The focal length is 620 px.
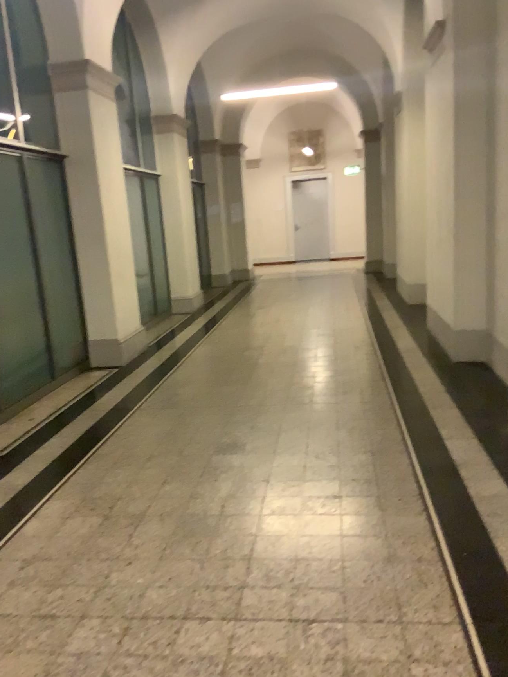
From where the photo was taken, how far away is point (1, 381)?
4749 millimetres

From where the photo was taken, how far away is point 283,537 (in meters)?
2.86

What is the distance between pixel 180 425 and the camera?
4514 millimetres

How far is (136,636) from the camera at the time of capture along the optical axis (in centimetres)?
224

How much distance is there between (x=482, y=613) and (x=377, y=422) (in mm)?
2093

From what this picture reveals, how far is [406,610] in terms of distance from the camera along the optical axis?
7.50 feet

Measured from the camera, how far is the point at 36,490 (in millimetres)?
3550

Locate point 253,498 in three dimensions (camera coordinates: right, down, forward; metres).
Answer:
(0.00, 0.85, 3.27)

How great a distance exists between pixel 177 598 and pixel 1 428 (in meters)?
2.49

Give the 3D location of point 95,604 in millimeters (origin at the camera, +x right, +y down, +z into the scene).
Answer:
(-629, 1056, 2453)

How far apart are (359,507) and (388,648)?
1.03m

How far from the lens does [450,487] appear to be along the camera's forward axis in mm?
3253

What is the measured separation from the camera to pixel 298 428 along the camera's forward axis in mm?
4286

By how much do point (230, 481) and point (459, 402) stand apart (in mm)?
1955

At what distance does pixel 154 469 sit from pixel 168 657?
65.9 inches

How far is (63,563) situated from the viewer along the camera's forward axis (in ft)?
9.08

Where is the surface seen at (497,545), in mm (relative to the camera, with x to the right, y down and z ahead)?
(1030, 878, 2638)
